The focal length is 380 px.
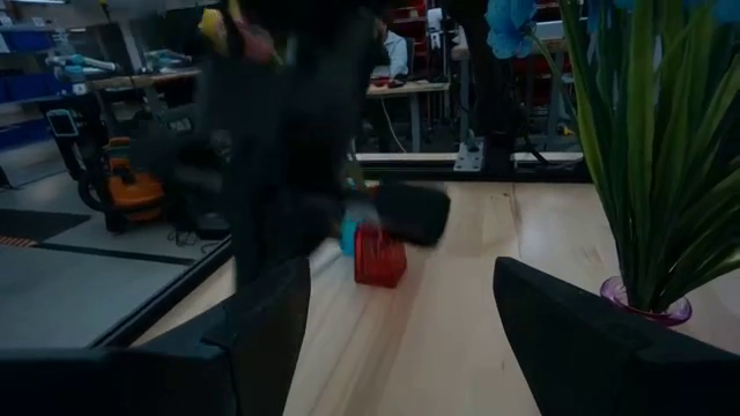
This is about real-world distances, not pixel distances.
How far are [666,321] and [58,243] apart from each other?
10.872ft

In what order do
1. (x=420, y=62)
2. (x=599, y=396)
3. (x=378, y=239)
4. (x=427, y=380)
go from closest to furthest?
1. (x=599, y=396)
2. (x=427, y=380)
3. (x=378, y=239)
4. (x=420, y=62)

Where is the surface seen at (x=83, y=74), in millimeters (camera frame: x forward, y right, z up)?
(3106, -2420, 1148)

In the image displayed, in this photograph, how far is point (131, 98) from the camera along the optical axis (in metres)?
3.259

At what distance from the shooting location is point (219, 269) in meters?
0.510

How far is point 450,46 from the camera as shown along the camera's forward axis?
261.0cm

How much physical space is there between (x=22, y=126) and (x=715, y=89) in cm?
533.0

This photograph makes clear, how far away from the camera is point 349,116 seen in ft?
0.660

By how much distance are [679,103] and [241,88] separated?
0.566 feet

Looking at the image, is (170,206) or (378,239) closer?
(378,239)

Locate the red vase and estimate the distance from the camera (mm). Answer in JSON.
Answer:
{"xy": [378, 257], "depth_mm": 426}

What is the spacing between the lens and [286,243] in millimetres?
212

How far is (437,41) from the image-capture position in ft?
8.621

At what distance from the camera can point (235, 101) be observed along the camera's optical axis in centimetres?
17.0

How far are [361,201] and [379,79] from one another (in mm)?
2937

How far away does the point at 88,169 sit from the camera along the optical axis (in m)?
2.656

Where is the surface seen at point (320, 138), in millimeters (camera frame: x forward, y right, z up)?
(188, -26, 37)

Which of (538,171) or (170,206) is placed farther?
(170,206)
